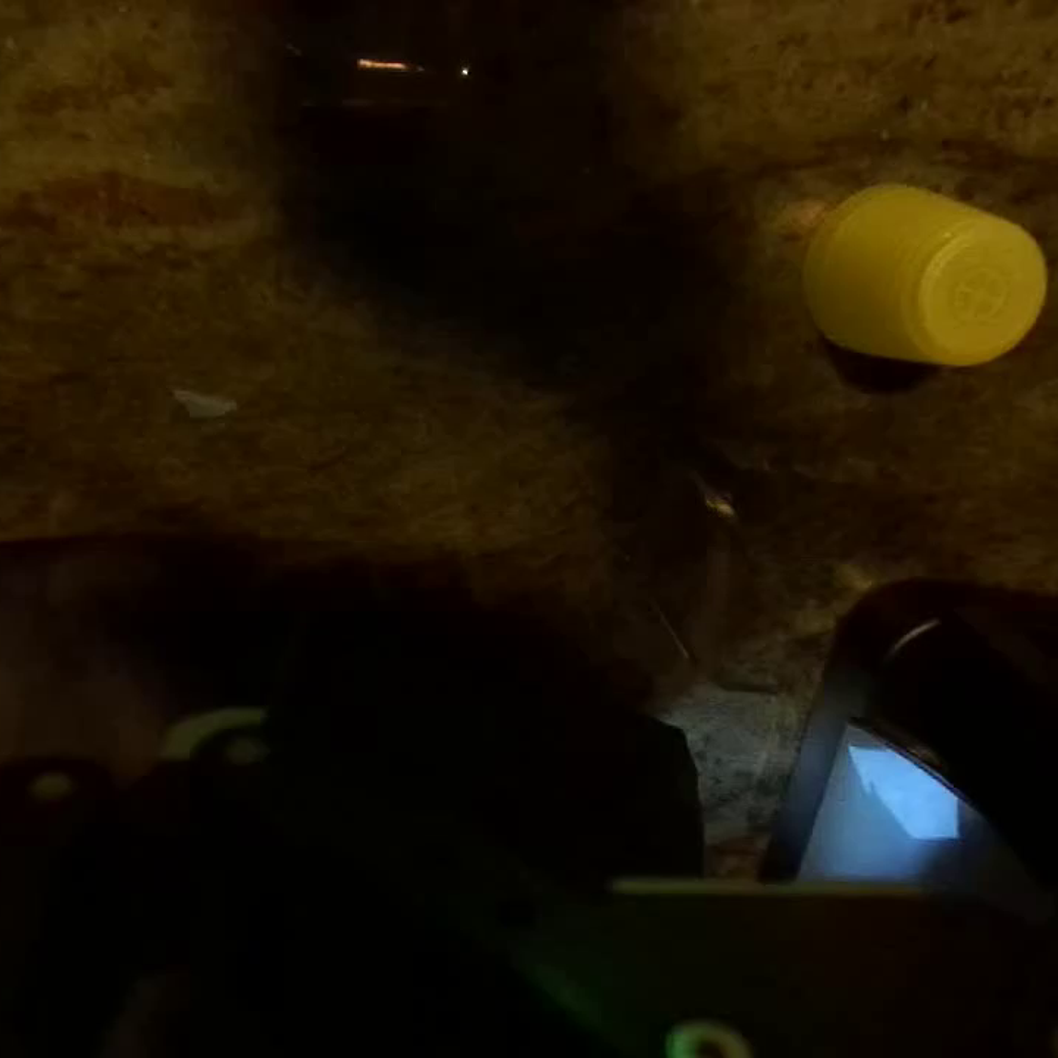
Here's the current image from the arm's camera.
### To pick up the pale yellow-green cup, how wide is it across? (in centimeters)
6.8

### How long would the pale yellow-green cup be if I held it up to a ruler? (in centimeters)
9.9

